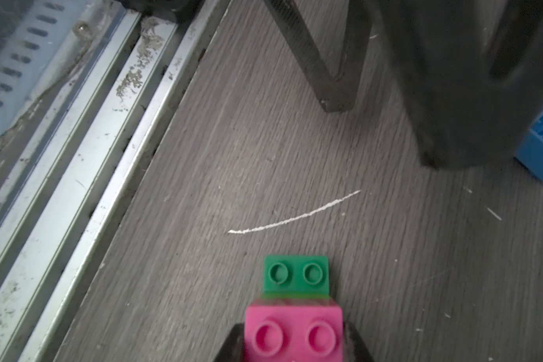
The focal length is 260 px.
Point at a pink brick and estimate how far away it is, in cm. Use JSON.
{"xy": [293, 355], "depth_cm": 8.3}
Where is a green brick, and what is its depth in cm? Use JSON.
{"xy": [297, 274], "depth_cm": 12.4}
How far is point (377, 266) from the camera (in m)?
0.143
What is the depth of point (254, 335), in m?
0.083
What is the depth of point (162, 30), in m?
0.192
